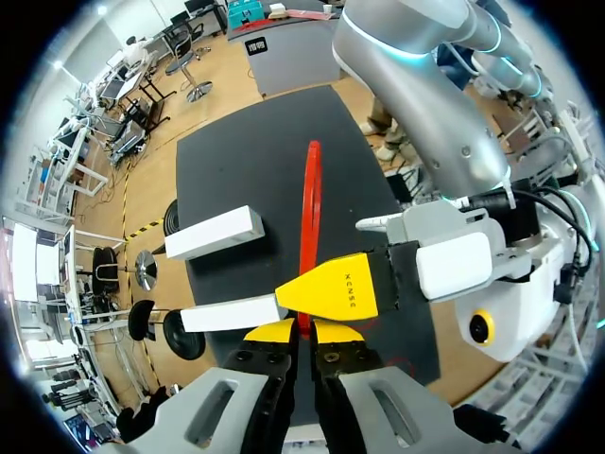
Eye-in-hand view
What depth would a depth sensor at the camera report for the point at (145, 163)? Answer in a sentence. Along the camera's viewing axis, the point at (145, 163) is 63.7 inches out.
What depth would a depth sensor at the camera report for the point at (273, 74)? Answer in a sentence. Along the camera's viewing axis, the point at (273, 74) is 52.7 inches out.
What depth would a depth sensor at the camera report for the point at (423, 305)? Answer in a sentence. Along the camera's viewing axis, the point at (423, 305) is 19.5 inches out.
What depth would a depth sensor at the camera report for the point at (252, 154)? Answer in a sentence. Along the camera's viewing axis, the point at (252, 154) is 24.1 inches out.
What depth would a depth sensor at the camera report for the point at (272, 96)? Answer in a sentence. Along the camera's viewing axis, the point at (272, 96) is 63.6 inches out.
